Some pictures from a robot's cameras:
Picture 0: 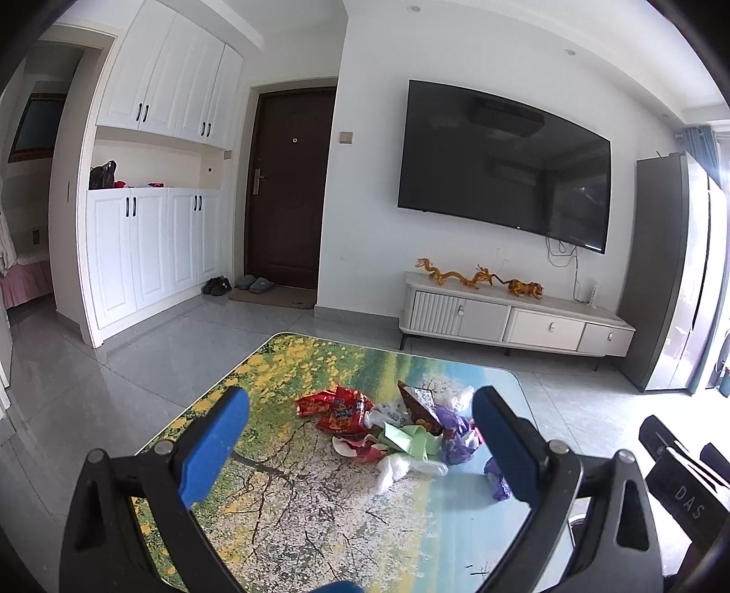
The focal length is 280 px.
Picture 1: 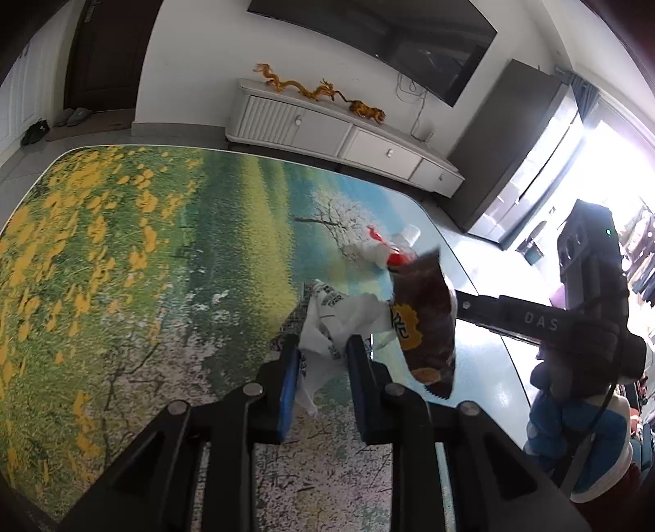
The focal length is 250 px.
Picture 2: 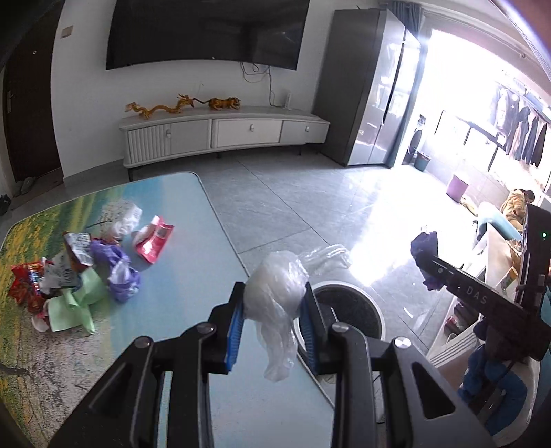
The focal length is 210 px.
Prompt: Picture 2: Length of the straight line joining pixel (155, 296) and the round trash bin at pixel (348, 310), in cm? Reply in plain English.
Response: Between pixel (155, 296) and the round trash bin at pixel (348, 310), the distance is 51 centimeters.

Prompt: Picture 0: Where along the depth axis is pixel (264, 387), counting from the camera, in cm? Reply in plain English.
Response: Along the camera's viewing axis, pixel (264, 387) is 47 centimeters out.

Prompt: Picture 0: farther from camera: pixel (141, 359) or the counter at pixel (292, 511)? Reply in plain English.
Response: Between pixel (141, 359) and the counter at pixel (292, 511), the more distant from the lens is pixel (141, 359).

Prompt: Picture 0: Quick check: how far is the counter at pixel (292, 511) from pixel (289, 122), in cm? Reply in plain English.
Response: The counter at pixel (292, 511) and pixel (289, 122) are 284 centimeters apart.

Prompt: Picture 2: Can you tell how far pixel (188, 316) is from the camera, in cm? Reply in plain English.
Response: Along the camera's viewing axis, pixel (188, 316) is 22 centimeters out.

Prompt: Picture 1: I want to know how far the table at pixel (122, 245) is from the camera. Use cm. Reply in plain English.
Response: The z-distance from the camera to the table at pixel (122, 245) is 15 centimeters.

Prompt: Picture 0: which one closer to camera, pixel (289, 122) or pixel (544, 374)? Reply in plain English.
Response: Checking pixel (289, 122) against pixel (544, 374), the one with less depth is pixel (544, 374).

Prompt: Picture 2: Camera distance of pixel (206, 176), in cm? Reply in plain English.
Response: The estimated depth of pixel (206, 176) from the camera is 138 centimeters.

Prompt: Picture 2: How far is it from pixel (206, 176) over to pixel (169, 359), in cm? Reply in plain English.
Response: The 3D distance between pixel (206, 176) and pixel (169, 359) comes to 145 centimeters.

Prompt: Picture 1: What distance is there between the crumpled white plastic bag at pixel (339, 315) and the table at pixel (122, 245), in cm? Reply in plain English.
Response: Straight-line distance, the crumpled white plastic bag at pixel (339, 315) to the table at pixel (122, 245): 17 centimeters.

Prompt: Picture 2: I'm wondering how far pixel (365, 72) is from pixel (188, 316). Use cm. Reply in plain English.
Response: From pixel (188, 316) to pixel (365, 72) it is 211 centimeters.

